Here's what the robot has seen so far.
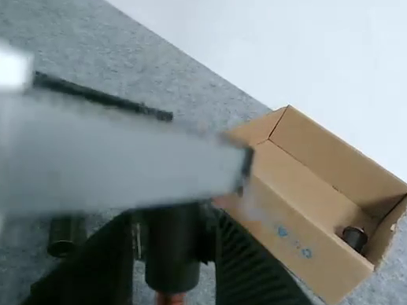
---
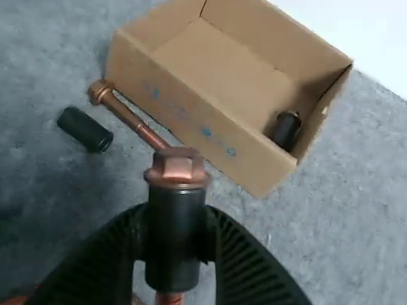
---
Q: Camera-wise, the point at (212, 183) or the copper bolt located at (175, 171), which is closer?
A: copper bolt located at (175, 171)
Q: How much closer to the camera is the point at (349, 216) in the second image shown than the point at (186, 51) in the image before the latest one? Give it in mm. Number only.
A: 263
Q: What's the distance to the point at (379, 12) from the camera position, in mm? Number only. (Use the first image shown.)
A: 390
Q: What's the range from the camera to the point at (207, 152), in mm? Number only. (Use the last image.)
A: 257
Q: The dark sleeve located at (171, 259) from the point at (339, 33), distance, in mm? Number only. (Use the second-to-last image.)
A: 394
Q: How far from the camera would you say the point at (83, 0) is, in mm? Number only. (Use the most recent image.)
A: 319
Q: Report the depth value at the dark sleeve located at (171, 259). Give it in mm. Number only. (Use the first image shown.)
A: 106
